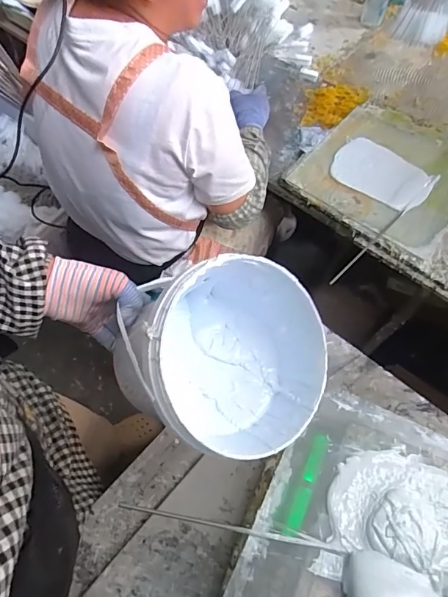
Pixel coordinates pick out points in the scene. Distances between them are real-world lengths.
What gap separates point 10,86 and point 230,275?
118.4 centimetres

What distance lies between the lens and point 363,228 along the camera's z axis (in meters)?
0.880

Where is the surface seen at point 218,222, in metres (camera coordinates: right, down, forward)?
(-0.012, -0.142, 0.780)

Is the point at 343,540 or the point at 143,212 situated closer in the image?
the point at 343,540

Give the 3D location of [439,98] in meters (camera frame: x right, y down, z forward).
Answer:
(0.527, -0.488, 1.056)

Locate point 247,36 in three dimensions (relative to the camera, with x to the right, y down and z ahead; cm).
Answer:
(6.0, -71.2, 116.0)

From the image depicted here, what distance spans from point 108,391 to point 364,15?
136.5cm

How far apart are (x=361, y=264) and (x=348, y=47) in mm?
603

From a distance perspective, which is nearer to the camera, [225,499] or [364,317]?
[225,499]

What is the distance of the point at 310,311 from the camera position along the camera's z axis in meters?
0.466

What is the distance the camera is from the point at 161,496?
633 mm

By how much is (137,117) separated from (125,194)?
12.1cm

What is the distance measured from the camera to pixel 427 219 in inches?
34.90

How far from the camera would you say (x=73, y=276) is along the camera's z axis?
0.429 m

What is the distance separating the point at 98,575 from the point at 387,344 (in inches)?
36.78

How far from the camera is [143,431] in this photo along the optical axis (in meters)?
1.255

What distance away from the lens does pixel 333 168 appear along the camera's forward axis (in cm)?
95.7

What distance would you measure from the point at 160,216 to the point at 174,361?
0.300 meters

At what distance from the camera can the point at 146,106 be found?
573 mm

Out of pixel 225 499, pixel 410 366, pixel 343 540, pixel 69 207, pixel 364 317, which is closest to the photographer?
pixel 343 540

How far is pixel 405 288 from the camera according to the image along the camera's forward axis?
104.5cm

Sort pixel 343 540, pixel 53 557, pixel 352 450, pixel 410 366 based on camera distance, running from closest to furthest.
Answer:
pixel 53 557, pixel 343 540, pixel 352 450, pixel 410 366

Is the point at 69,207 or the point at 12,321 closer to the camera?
the point at 12,321
